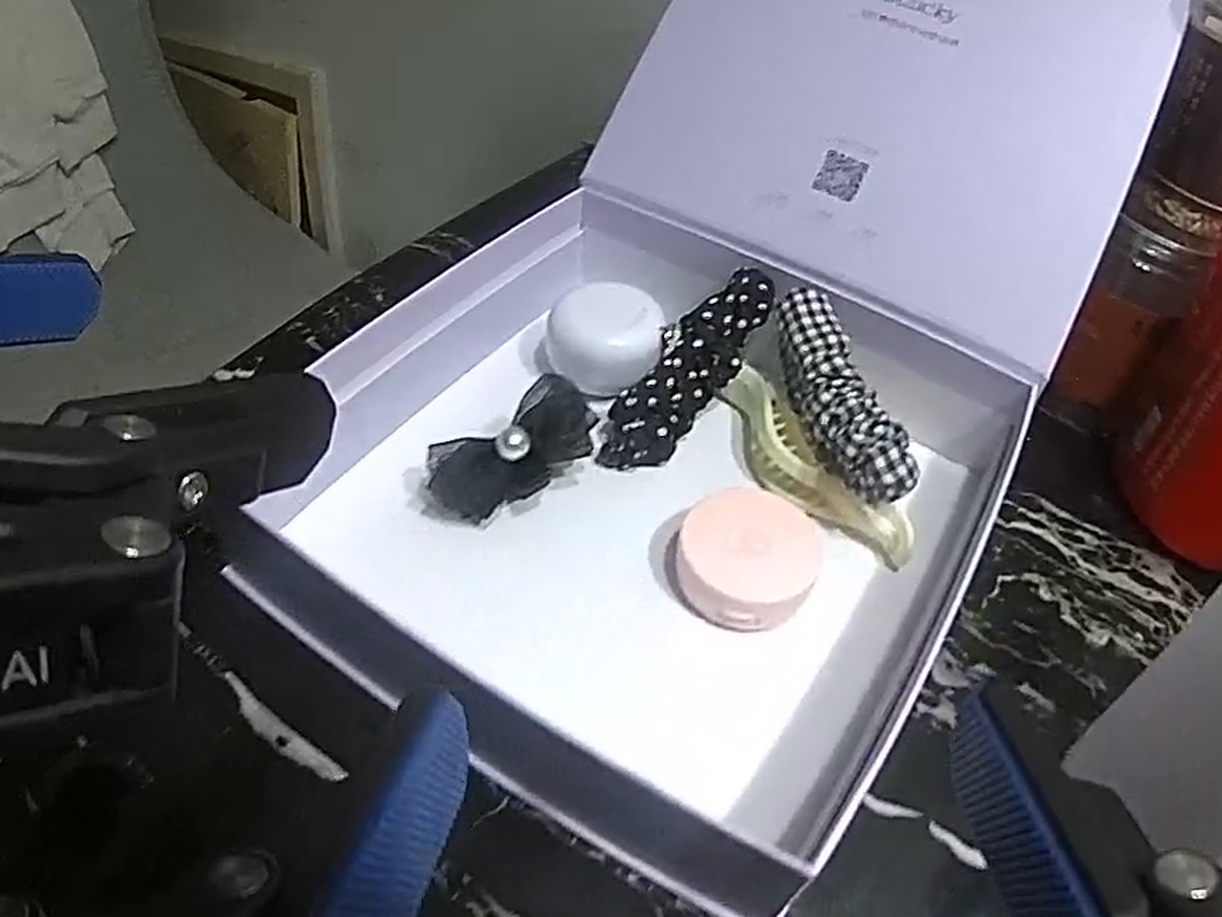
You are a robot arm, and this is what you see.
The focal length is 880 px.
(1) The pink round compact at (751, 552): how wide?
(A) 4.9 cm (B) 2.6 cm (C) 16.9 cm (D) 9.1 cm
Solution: A
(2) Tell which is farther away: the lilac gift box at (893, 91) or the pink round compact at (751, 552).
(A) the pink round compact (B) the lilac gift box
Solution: B
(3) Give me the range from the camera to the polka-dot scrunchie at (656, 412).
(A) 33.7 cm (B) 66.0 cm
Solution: A
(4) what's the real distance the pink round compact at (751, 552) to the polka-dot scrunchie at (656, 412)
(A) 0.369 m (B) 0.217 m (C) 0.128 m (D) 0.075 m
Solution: D
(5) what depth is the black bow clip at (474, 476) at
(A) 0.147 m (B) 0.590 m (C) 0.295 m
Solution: C
